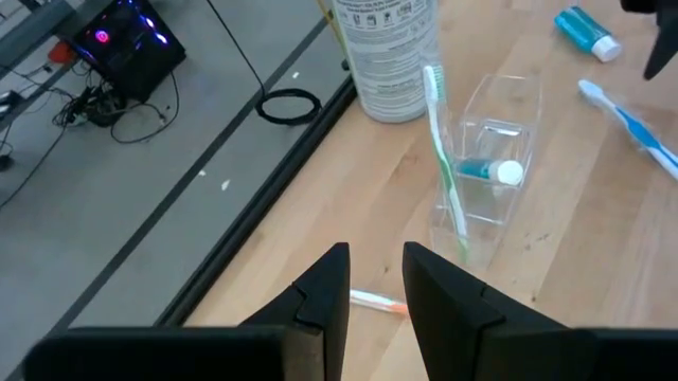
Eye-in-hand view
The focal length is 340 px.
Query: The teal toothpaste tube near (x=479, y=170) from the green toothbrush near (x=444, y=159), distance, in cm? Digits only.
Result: 5.9
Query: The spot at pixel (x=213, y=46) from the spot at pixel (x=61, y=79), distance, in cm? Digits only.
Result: 101.7
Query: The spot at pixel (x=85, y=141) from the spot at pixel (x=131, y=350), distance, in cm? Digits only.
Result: 262.4
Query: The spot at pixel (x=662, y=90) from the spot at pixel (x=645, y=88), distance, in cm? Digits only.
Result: 1.5
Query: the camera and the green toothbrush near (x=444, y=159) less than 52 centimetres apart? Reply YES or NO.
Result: YES
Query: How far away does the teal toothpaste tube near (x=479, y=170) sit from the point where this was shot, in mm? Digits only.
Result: 328
